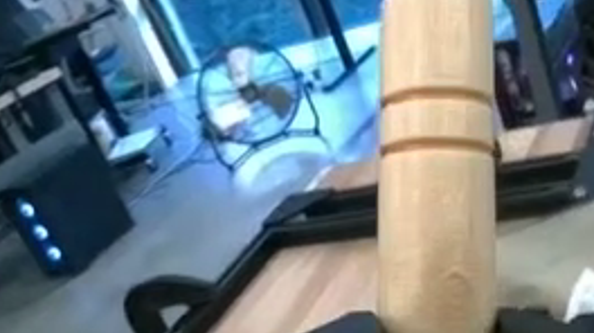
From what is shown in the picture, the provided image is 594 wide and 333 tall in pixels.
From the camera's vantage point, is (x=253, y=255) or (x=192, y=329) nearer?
(x=192, y=329)

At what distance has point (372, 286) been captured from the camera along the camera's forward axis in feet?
1.949

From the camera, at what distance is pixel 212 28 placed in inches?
211.42

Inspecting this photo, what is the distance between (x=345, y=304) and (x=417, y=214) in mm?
491

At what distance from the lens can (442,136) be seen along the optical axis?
0.107 m

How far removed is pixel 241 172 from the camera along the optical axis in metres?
3.980

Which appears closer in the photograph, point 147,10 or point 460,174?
point 460,174

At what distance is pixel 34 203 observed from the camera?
3474 mm

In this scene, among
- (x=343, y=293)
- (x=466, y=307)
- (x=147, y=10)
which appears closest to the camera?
(x=466, y=307)

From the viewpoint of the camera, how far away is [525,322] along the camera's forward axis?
0.097 m

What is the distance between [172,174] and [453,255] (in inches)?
172.87

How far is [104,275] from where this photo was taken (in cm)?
337.2

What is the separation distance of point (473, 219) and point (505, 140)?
0.669 meters

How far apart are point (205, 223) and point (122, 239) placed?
52.1cm

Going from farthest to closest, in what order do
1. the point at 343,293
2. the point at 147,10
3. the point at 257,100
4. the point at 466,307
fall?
the point at 147,10 > the point at 257,100 > the point at 343,293 > the point at 466,307

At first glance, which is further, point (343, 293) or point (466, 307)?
point (343, 293)

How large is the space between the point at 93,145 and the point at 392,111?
385.3 cm

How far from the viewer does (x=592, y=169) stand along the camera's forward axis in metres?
0.573

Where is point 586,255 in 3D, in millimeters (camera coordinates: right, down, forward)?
(114, 35, 277)

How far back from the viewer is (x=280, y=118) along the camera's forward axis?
416.9 centimetres

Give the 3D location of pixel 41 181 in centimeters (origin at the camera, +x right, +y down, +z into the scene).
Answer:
(-118.3, 7.6, 352.8)

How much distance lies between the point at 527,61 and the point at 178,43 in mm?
3854

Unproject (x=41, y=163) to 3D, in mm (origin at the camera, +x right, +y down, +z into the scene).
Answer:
(-1220, -8, 3645)
